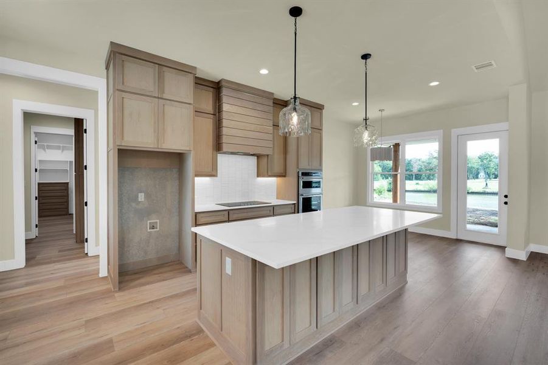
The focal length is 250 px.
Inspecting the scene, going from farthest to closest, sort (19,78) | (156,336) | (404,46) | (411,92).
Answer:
(411,92) → (19,78) → (404,46) → (156,336)

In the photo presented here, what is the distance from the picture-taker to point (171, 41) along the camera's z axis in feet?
9.00

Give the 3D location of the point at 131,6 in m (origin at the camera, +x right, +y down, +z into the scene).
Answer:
(-1.24, -1.53, 2.19)

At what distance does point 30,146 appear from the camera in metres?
5.44

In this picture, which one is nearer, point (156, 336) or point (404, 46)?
point (156, 336)

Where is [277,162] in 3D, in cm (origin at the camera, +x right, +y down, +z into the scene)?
(7, -38, 473)

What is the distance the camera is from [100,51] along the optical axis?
2.95 metres

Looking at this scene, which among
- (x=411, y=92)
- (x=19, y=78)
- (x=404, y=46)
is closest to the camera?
(x=404, y=46)

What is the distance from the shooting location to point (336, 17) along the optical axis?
7.55ft

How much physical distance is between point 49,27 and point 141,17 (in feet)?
3.25

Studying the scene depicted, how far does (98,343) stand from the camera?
2.00 meters

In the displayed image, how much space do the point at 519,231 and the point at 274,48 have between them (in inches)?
184

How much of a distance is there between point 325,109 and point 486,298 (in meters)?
4.13

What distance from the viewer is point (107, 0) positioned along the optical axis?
2.13 metres

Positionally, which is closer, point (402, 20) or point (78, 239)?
point (402, 20)

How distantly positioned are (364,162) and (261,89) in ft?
12.9

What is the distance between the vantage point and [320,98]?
15.5 ft

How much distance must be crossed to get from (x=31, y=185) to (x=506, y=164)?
925 centimetres

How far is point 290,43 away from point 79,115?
3620mm

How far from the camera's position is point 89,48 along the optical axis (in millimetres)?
2887

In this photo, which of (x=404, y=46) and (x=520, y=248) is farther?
(x=520, y=248)

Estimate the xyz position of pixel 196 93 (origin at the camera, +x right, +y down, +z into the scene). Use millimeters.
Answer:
(-1129, -1294, 3695)

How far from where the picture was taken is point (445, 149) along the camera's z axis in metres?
5.43
